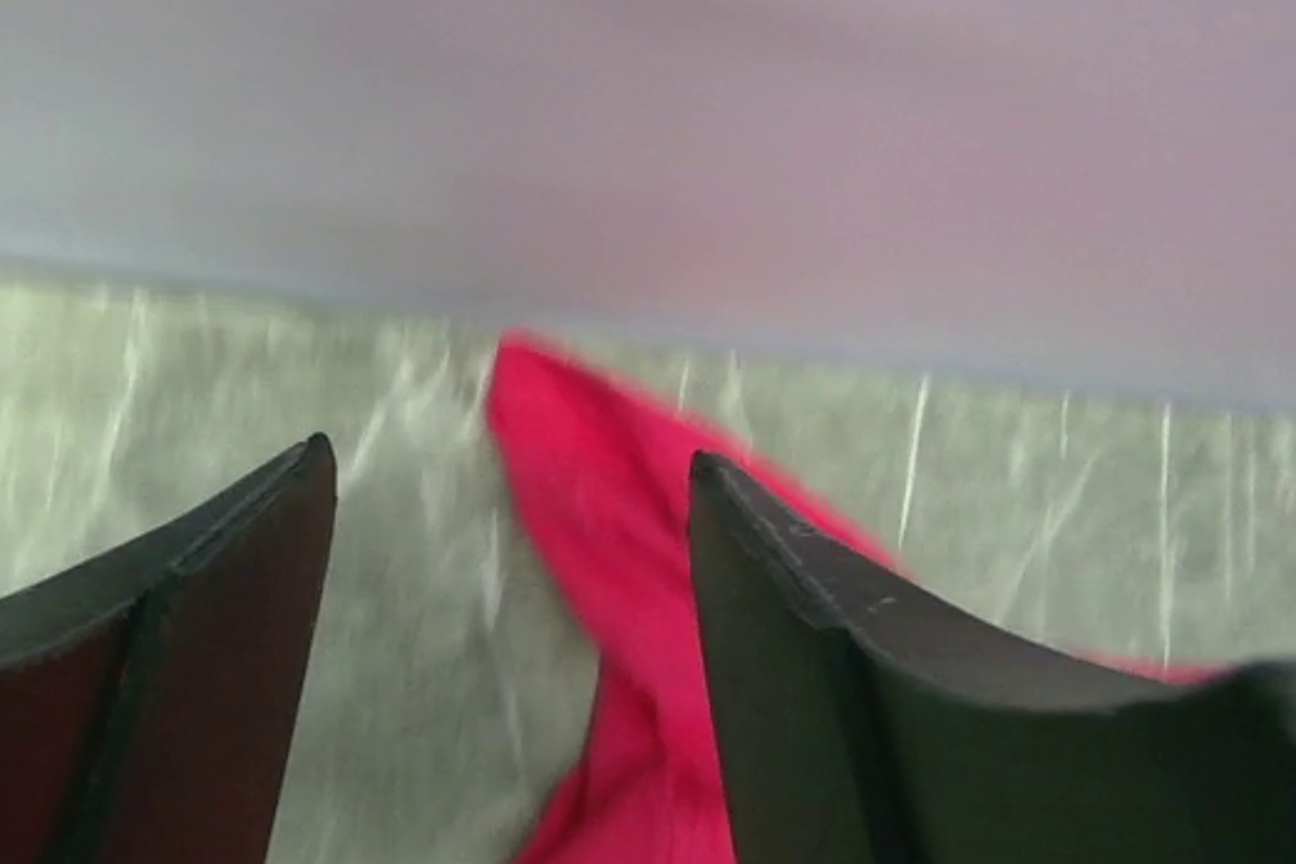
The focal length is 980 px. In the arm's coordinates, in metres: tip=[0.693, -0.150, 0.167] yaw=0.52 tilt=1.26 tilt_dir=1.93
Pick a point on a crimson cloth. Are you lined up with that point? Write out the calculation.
Crimson cloth: at (626, 862)
Going straight down, the gripper lands at: (307, 568)
Offset right in the picture ≈ 0.091 m
Offset up in the picture ≈ -0.075 m
Picture right, in the arm's axes = (cos(yaw), sin(yaw)) = (cos(0.52), sin(0.52)) = (0.868, 0.497)
Picture up, in the arm's axes = (-sin(yaw), cos(yaw)) = (-0.497, 0.868)
Move = offset right × picture right + offset up × picture up = 0.091 × (0.868, 0.497) + (-0.075) × (-0.497, 0.868) = (0.116, -0.020) m
Target = tip + move = (0.693, -0.150) + (0.116, -0.020) = (0.809, -0.170) m
Length of the move = √(0.116² + (-0.020)²) = 0.118 m
Lined up (within 0.02 m)? 0.118 ≥ 0.02, so no
